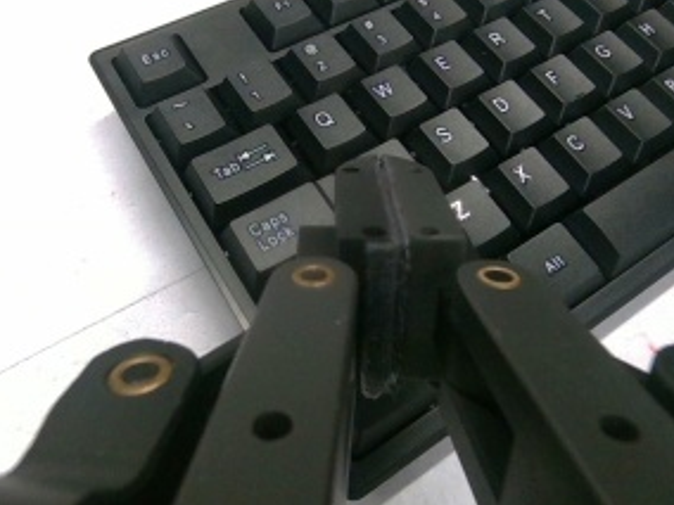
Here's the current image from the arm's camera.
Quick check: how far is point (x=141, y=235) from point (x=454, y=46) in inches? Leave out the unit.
3.8

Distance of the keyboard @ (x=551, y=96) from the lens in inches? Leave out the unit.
5.3

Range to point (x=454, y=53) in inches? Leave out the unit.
5.4

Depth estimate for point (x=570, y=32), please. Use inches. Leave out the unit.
5.7

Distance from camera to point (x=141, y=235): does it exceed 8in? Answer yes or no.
no

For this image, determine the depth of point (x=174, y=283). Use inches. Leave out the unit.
5.0

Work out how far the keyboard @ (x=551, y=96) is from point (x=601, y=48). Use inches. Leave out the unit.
1.0

